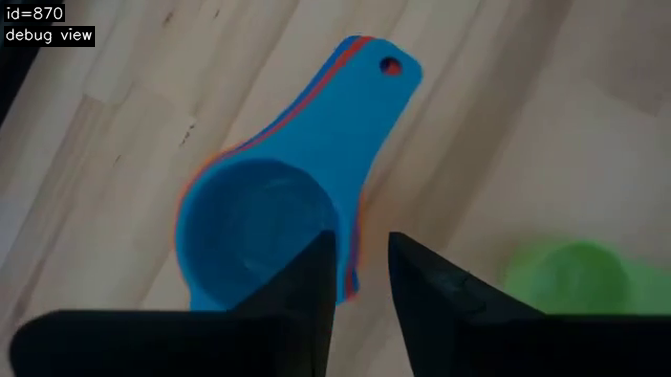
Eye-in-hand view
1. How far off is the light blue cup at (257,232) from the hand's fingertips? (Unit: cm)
Approximately 6.7 cm
